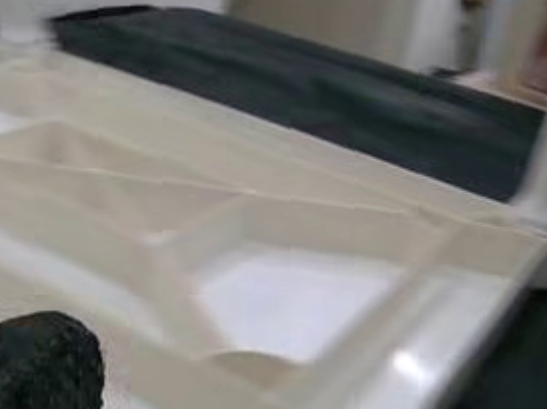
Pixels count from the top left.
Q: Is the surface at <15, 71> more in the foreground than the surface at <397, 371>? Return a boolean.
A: False
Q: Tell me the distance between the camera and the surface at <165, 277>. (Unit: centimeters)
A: Approximately 37.5 cm
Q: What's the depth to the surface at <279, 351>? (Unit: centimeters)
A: Approximately 35.7 cm
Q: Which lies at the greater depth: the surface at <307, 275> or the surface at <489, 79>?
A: The surface at <489, 79>
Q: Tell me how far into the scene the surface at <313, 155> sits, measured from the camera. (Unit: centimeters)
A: Approximately 54.0 cm
